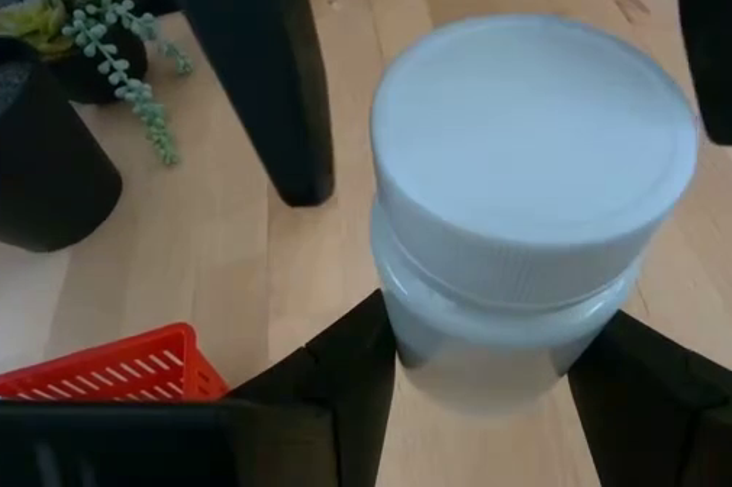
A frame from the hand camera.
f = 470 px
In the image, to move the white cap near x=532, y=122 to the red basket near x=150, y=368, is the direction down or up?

Down

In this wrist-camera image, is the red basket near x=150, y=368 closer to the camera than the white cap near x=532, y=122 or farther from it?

Farther

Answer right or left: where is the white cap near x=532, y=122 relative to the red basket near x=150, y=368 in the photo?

Right

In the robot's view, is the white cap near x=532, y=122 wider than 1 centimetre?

Yes

